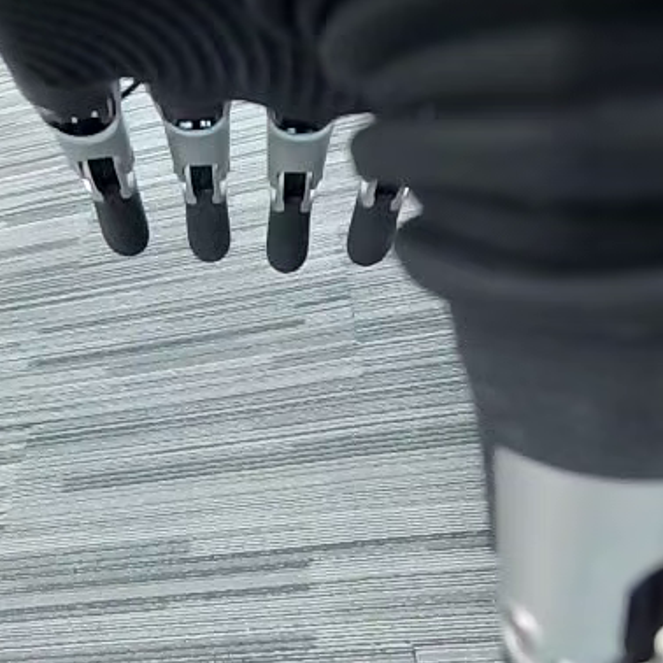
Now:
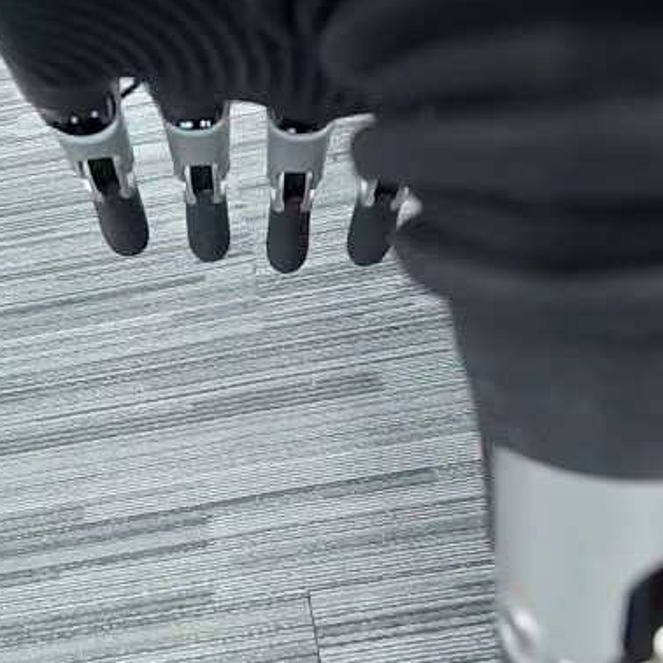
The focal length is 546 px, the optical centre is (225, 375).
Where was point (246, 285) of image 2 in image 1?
[345, 329]
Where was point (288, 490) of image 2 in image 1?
[390, 539]
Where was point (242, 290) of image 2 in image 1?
[342, 334]
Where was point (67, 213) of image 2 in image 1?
[175, 258]
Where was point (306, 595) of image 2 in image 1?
[410, 649]
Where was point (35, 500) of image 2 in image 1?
[145, 532]
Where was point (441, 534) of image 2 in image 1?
hidden
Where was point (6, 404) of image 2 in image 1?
[120, 437]
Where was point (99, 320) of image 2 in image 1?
[203, 360]
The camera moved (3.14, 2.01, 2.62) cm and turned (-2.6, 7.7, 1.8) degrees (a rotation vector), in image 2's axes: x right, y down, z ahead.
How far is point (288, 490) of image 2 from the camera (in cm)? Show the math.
In image 1: (390, 539)
Lens distortion: small
With the camera's turn undone = (390, 539) rotated by (2.6, -7.7, -1.8) degrees = (316, 504)
Parallax in x = 316 − 288 = 28 px
Pixels from centre = 316 − 225 = 91 px
Depth = (focal length × move right − pixels from centre × move ahead) ÷ parallax = (546 × 3.14 − 91 × 2.62) ÷ 28 = (1714.44 − 238.42) ÷ 28 = 1476.02 ÷ 28 = 52.7 cm
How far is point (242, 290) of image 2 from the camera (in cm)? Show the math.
In image 1: (342, 334)
Lens distortion: small
With the camera's turn undone = (342, 334) rotated by (2.6, -7.7, -1.8) degrees = (266, 308)
Parallax in x = 266 − 242 = 24 px
Pixels from centre = 266 − 225 = 41 px
Depth = (focal length × move right − pixels from centre × move ahead) ÷ parallax = (546 × 3.14 − 41 × 2.62) ÷ 24 = (1714.44 − 107.42) ÷ 24 = 1607.02 ÷ 24 = 67.0 cm
